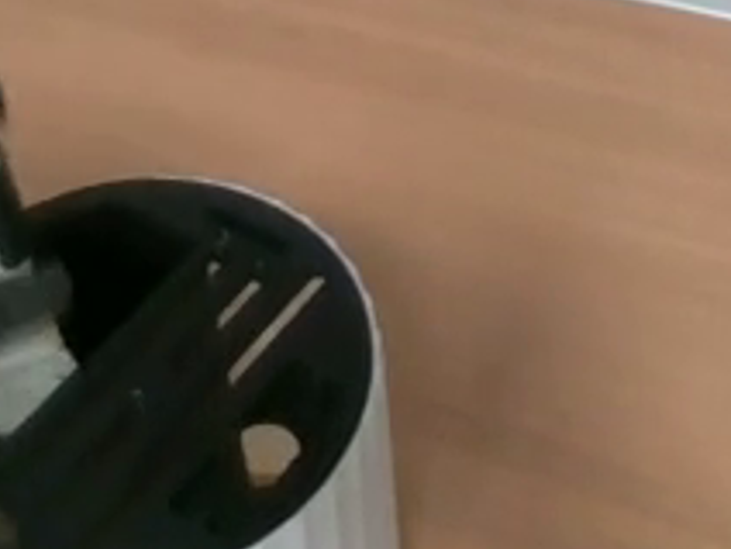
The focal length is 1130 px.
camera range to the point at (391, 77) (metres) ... 0.729
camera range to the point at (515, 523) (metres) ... 0.520
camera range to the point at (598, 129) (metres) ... 0.691
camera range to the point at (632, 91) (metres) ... 0.711
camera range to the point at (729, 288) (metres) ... 0.610
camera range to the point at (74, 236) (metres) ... 0.370
